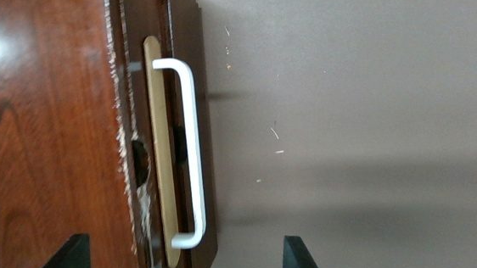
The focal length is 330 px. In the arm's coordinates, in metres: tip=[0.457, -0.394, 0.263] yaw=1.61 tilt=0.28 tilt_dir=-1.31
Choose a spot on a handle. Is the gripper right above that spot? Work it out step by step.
Handle: pixel (193, 158)
Where the gripper would land: (256, 136)
Gap right in the image ≈ -0.034 m
Gap up in the image ≈ 0.012 m (as if seen from straight overhead; perspective puts the point's pixel below the landing spot)
Image right, in the arm's axes = (cos(yaw), sin(yaw)) = (cos(1.61), sin(1.61)) = (-0.039, 0.999)
Image up, in the arm's axes = (-sin(yaw), cos(yaw)) = (-0.999, -0.039)
Move = gap right × image right + gap up × image up = -0.034 × (-0.039, 0.999) + 0.012 × (-0.999, -0.039) = (-0.011, -0.034) m
Goal = tip + move = (0.457, -0.394) + (-0.011, -0.034) = (0.446, -0.428) m
Length of the move = √((-0.011)² + (-0.034)²) = 0.036 m
Lined up (within 0.02 m)? 0.036 ≥ 0.02, so no
